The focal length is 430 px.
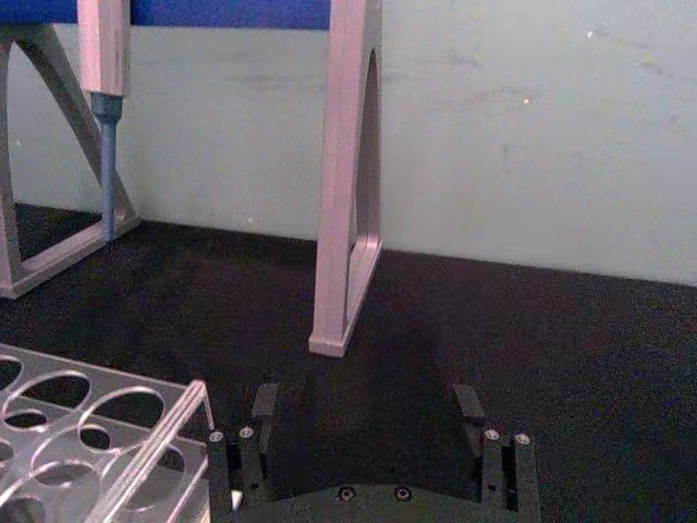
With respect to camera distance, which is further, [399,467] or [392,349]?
[392,349]

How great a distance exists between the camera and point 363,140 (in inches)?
13.78

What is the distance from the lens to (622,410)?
0.869 feet

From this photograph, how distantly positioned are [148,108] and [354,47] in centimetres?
29.1

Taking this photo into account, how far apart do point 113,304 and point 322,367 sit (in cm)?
18.8

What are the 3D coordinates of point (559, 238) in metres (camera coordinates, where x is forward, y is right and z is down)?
(0.410, 0.205, -0.023)

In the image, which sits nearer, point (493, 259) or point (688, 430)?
point (688, 430)

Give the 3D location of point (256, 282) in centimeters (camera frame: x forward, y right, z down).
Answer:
(38.6, -8.0, 1.9)

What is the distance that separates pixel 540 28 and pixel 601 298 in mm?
232

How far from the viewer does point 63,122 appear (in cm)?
47.8

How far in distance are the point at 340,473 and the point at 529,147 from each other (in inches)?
12.24

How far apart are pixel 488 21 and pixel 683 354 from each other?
29.6 centimetres

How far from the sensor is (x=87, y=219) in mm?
499

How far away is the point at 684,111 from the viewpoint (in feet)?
1.122

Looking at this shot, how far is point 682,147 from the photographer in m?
0.354

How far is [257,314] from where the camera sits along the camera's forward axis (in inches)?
13.57

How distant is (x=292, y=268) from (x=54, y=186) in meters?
0.340

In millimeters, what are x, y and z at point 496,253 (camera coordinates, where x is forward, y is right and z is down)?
(430, 151, -9)

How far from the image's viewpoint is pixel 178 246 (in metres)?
0.444

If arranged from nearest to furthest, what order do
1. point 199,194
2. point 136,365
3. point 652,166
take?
point 136,365 → point 652,166 → point 199,194

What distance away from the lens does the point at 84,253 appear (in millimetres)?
418

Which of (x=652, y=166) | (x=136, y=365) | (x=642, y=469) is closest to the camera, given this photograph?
(x=642, y=469)
